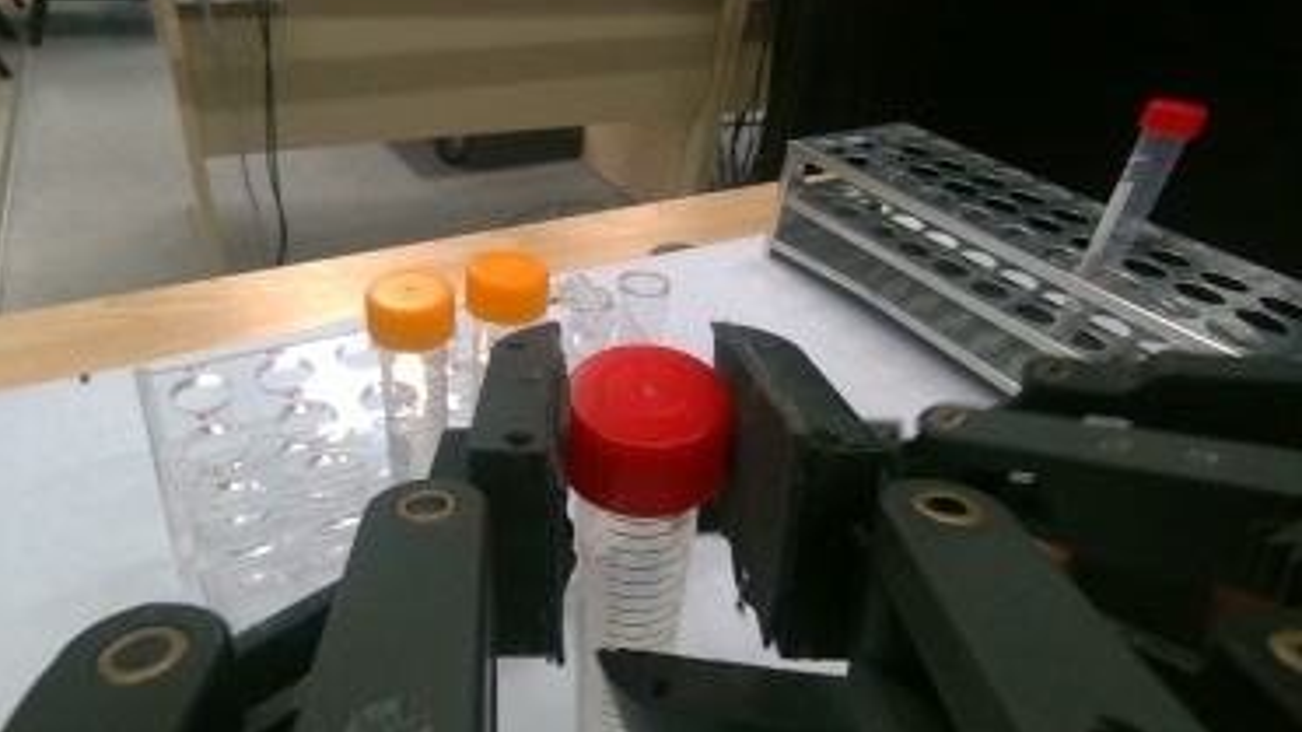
[INFO] width of the red cap near (649, 401): 1.9 cm.
[INFO] measured depth of the red cap near (649, 401): 9.9 cm.
